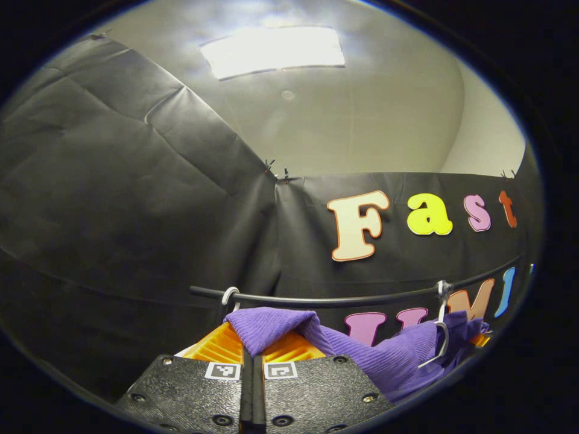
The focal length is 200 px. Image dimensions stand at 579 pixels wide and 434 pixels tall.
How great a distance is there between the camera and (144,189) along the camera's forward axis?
0.28 meters

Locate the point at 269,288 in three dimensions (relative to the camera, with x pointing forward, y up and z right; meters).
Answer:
(0.631, -0.284, -0.061)

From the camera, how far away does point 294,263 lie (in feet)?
2.44

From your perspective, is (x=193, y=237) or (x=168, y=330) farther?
(x=193, y=237)

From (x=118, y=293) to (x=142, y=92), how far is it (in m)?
0.51

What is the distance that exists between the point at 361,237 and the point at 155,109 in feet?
2.68

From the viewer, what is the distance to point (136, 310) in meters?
0.21

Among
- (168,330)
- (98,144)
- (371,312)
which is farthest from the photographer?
(371,312)

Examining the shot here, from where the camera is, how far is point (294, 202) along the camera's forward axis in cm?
91.4

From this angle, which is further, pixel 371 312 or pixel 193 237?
pixel 371 312

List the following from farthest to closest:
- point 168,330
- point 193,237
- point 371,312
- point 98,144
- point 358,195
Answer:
point 358,195, point 371,312, point 193,237, point 168,330, point 98,144

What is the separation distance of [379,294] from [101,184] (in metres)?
0.82

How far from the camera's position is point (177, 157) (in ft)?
1.26

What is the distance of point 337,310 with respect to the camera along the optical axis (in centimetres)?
59.7

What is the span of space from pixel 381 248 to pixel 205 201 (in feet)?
2.06

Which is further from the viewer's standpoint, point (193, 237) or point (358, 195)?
point (358, 195)

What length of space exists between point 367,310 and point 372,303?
0.44m

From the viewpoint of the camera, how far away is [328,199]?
2.842ft

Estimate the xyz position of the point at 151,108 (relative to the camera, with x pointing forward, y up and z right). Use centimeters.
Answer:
(30.5, 31.0, -31.3)

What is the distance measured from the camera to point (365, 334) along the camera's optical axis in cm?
51.3

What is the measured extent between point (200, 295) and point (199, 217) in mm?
238

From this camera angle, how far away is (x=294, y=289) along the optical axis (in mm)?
682

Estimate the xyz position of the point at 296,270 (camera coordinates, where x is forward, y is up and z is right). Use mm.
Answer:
(726, -234, 32)
